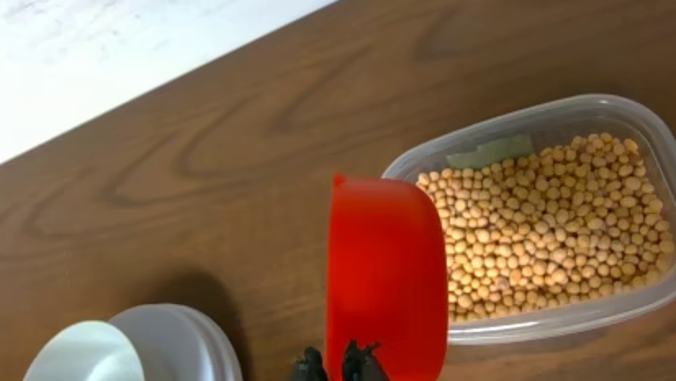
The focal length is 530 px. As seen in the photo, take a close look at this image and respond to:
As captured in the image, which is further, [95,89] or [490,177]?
[95,89]

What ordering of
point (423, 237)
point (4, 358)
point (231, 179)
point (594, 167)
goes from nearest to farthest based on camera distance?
point (423, 237) < point (594, 167) < point (231, 179) < point (4, 358)

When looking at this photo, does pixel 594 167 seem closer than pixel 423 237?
No

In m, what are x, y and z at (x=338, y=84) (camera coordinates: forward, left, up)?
(0.457, 0.000, 0.090)

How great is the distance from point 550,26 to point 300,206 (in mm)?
230

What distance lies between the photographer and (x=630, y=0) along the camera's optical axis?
1.253 ft

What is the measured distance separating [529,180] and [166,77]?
384 millimetres

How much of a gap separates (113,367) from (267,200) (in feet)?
0.571

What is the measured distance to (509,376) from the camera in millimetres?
319

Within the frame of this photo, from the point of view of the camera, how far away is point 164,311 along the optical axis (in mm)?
391

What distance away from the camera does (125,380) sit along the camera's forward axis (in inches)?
15.06

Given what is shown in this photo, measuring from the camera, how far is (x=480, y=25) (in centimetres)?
42.3

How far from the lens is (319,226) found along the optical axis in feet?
1.349

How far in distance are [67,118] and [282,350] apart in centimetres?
36.5

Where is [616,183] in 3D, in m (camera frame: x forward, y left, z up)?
(0.290, -0.149, 0.003)

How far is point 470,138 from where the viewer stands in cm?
31.2

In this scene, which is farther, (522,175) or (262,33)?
(262,33)

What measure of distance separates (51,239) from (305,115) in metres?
0.299

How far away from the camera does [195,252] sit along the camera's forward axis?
45.0 cm

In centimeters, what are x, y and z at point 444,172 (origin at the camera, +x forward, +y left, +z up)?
(32.6, -6.4, 1.1)

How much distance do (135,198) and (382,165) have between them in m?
0.248

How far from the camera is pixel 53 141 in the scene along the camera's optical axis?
0.591 m

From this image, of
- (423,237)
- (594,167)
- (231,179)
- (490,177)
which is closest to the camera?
(423,237)
